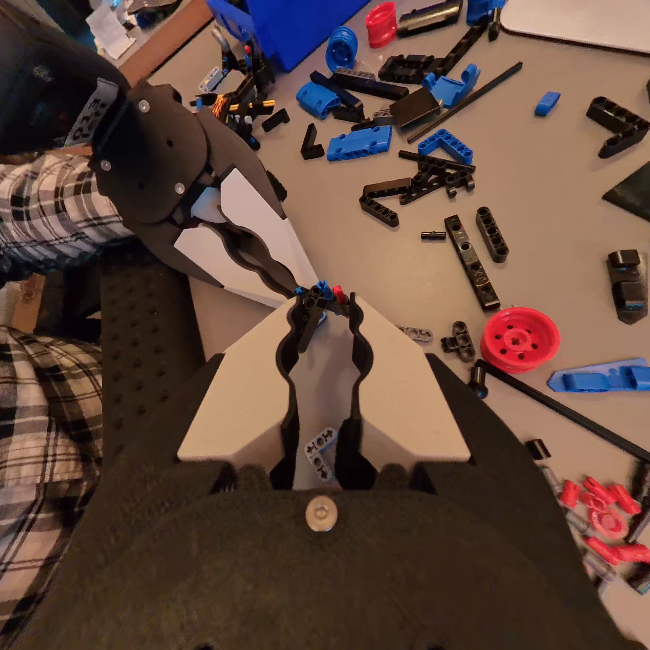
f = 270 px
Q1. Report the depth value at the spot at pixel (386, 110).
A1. 240 millimeters

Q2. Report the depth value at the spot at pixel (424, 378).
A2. 84 millimeters

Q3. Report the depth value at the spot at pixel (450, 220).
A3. 181 millimeters

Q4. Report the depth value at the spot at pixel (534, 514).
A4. 53 millimeters

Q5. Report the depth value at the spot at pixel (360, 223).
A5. 219 millimeters

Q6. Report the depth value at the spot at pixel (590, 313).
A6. 142 millimeters

